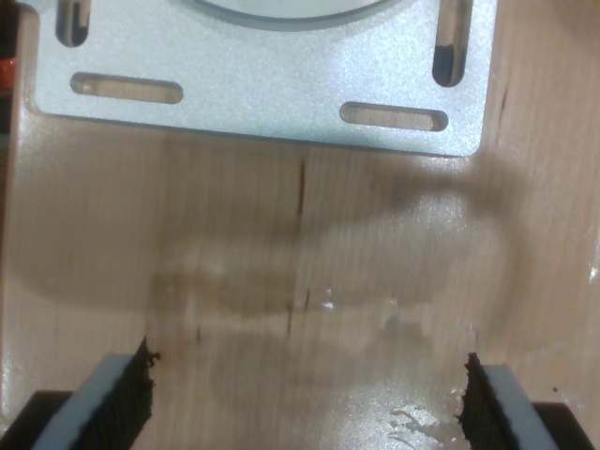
Give the depth of the slotted silver plate seen at (273, 104) relative to the camera. Give it in inches. Just the number. 6.5
Please estimate how far the surface at (319, 120) lies from the slotted silver plate seen at (273, 104). Give it in inches. Just the number. 0.6
So how far away from us is the surface at (252, 281) in this picture in inches? Just the number. 6.9
Please determine how far apart the surface at (554, 112) and the surface at (577, 35) are. Give it in inches. Just the number. 0.9
Depth to the surface at (271, 420), please. Give it in inches. Just the number. 7.0
How far is the surface at (554, 112) from where the picture was taken in inches? Just the number. 6.9
